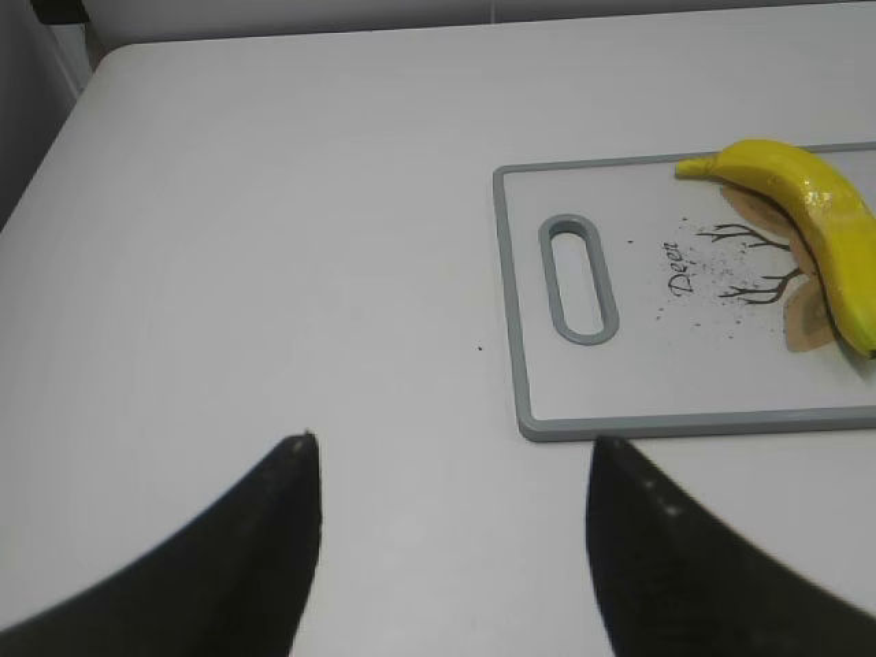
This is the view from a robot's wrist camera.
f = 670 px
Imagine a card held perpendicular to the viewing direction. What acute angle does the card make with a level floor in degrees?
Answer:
Approx. 37°.
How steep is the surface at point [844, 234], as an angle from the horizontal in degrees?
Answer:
Approx. 10°.
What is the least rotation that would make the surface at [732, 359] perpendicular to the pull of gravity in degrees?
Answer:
Approx. 1°.
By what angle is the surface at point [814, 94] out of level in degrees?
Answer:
Approx. 0°.
